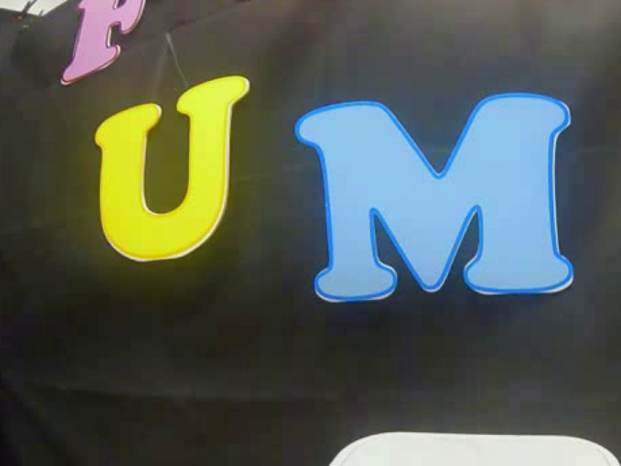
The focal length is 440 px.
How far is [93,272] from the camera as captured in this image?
70.7 cm

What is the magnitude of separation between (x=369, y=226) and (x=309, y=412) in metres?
0.312

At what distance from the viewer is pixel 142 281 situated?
673 mm

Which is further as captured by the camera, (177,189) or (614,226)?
(177,189)

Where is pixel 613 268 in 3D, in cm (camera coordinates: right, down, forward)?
(36.6, 3.2, 43.4)

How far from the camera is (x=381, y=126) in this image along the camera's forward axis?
1.771 feet

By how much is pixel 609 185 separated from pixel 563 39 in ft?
0.800

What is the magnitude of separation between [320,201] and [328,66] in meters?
0.220

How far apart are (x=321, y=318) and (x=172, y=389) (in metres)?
0.319

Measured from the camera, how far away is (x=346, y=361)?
558 millimetres

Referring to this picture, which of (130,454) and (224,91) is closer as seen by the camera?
(224,91)

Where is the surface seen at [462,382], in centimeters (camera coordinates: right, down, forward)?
(19.3, 21.9, 50.1)

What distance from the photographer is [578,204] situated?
0.454 meters

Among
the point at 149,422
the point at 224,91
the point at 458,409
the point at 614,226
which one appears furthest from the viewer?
the point at 149,422

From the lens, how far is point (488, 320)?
1.611ft

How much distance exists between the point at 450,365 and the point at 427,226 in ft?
0.676

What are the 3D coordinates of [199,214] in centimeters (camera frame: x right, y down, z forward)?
(-16.4, -3.8, 62.1)

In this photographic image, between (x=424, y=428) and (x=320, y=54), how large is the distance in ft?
2.023

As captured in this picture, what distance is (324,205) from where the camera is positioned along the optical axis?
567 millimetres

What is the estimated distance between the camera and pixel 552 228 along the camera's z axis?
0.464m

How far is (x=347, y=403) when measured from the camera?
557 mm

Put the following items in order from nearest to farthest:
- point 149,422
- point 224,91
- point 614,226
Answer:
point 614,226
point 224,91
point 149,422

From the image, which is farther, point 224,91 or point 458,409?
point 224,91
